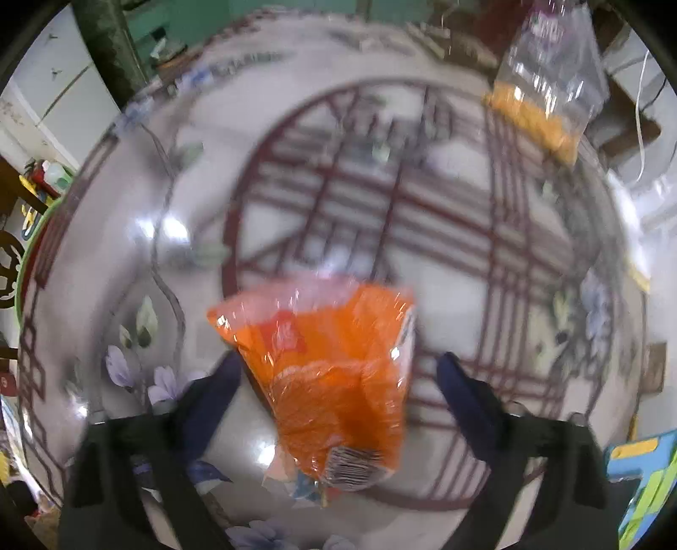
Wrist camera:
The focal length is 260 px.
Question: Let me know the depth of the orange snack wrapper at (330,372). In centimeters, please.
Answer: 10.5

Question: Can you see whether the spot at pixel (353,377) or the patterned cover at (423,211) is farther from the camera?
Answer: patterned cover at (423,211)

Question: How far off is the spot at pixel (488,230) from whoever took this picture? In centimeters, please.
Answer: 18.2

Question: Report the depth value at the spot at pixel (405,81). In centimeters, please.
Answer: 22.4

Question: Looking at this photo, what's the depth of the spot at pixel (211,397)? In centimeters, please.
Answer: 7.8

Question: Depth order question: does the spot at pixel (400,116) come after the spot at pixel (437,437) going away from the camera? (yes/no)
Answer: Yes

